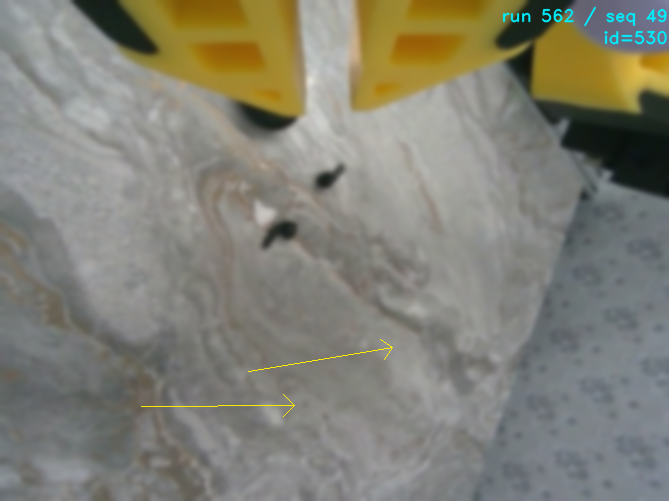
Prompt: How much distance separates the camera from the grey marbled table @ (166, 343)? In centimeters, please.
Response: 29.3 cm

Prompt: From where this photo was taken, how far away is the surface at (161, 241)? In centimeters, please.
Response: 27.9 cm

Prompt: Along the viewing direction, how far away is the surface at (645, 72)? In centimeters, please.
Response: 10.3 cm

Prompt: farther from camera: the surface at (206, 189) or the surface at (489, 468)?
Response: the surface at (489, 468)

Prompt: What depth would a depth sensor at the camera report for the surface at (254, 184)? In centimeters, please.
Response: 31.4 cm

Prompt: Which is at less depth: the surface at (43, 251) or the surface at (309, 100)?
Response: the surface at (43, 251)

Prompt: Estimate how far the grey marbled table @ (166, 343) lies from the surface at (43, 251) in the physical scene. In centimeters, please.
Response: 10.0 cm

